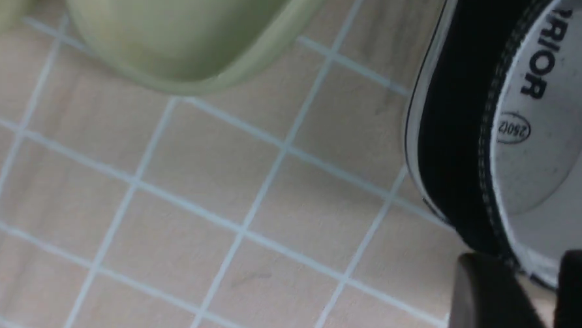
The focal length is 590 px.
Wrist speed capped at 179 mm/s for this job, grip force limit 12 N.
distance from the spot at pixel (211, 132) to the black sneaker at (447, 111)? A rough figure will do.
Around 9 cm.
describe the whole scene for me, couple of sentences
A close view down at a beige tiled floor with pale grout lines. A black shoe with a white printed insole is at the right, and a smooth pale green item is at the top left. Dark gripper tips poke in at the bottom right.
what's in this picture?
A tiled floor with part of a black shoe on the right and a smooth pale green item at the top left.
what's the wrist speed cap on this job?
179 mm/s
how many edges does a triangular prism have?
Nine edges
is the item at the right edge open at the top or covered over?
It's open, with its white inside showing.
